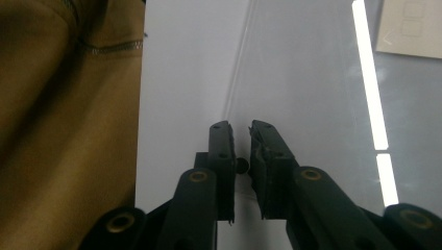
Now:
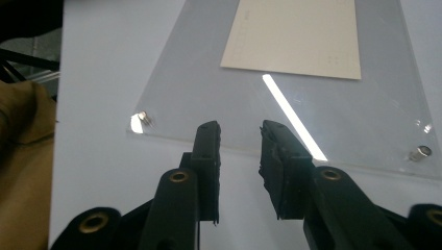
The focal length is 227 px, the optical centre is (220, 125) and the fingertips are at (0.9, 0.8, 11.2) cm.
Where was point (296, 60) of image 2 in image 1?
out of view
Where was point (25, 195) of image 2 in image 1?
[103, 132]
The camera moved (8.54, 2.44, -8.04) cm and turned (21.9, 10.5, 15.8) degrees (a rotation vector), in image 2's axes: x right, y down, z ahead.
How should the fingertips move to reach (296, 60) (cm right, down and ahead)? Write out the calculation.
Same point in image 1: out of view, so can't triangulate
Depth ≈ 22.2 cm
Right of the camera = (x − centre x) × depth / focal length = (296 − 220) × 22.2 / 227 = 7.4 cm
Down from the camera = (y − centre y) × depth / focal length = (60 − 125) × 22.2 / 227 = -6.4 cm
Offset = (right, down, depth) − fingertips = (7.4, -6.4, 22.2) − (0.9, 0.8, 11.2) = (6.5, -7.2, 11.0) cm
If I closed now, would that point be between the fingertips? no
